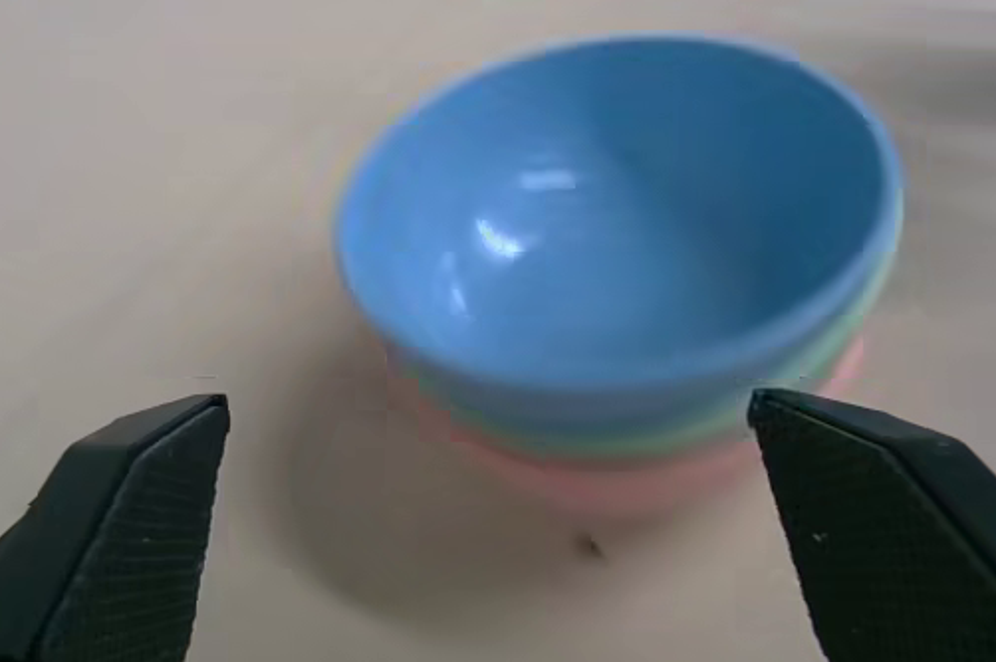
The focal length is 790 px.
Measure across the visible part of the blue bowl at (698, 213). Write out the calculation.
Actual span ≈ 14.1 cm
Endpoints: (345, 284), (899, 173)
Apparent span = √((899 − 345)² + (284 − 173)²) = 565 px
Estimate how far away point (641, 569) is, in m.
0.208
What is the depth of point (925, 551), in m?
0.068
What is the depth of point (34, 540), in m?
0.065
